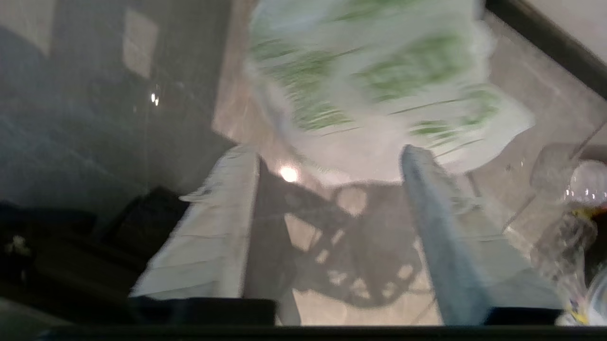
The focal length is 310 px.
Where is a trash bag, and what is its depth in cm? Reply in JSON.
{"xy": [329, 96], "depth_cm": 40.4}
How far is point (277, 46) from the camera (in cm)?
38.8
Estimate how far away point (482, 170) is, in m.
0.440
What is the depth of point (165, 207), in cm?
41.8
